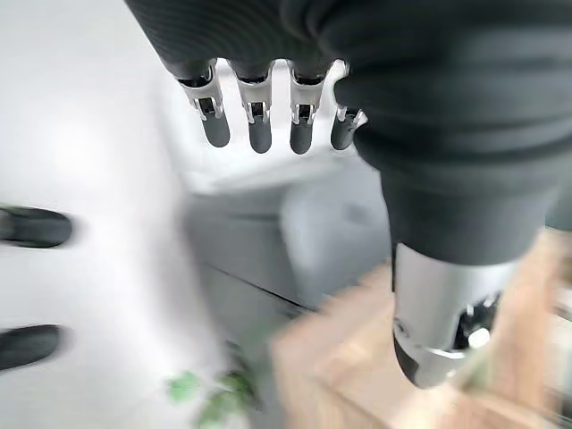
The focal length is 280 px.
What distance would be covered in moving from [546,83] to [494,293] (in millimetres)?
48

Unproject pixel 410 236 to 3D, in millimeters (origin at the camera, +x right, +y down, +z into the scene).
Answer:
(29, 1, 70)

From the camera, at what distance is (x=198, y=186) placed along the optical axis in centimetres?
65.9

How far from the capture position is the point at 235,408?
0.75 m

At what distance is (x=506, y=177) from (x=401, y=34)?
3.2 centimetres

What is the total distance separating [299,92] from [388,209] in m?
0.09

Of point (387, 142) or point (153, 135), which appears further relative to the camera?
point (153, 135)

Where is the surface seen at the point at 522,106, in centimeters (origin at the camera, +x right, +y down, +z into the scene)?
(3.8, -2.0, 4.6)

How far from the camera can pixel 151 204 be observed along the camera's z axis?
62.2cm

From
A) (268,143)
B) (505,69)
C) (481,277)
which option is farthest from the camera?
(268,143)

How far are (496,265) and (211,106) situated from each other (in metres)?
0.14

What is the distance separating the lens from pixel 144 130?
0.61 meters

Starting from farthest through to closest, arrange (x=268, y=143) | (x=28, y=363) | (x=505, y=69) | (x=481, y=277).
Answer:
(x=28, y=363) → (x=268, y=143) → (x=481, y=277) → (x=505, y=69)

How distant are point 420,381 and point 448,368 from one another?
1.3 cm

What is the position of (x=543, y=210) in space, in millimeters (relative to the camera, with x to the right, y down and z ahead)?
(53, -4, 59)

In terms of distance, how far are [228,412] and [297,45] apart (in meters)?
0.86

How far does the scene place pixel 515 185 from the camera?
0.173 feet

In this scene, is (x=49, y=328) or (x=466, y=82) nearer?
(x=466, y=82)

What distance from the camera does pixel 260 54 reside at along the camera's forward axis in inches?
3.03

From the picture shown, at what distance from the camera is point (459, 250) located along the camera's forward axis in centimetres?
6.4

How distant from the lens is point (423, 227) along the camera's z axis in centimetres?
6.5

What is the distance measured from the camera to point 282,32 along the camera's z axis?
68 millimetres
